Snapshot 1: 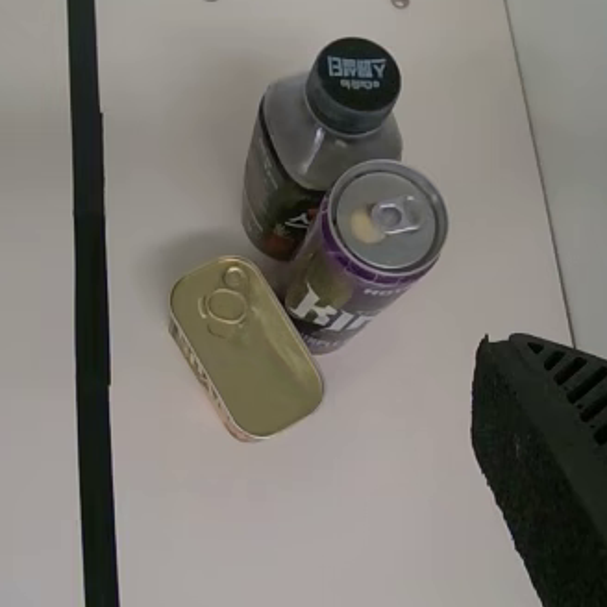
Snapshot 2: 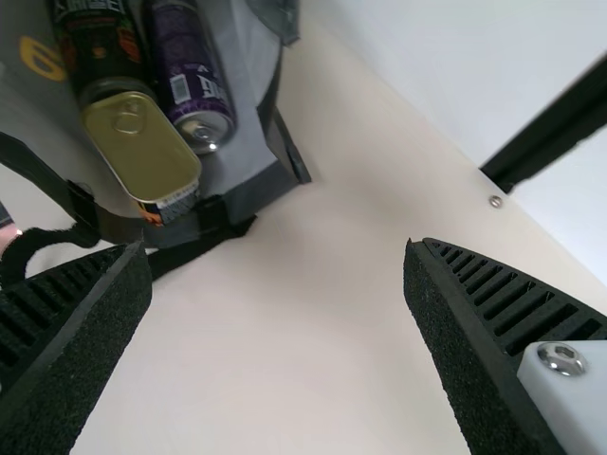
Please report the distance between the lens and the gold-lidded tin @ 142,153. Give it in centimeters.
27.7 centimetres
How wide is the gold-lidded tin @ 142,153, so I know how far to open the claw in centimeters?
5.7 centimetres
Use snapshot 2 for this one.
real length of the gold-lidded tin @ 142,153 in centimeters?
10.3 centimetres
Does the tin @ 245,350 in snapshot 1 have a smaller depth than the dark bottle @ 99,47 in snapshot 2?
no
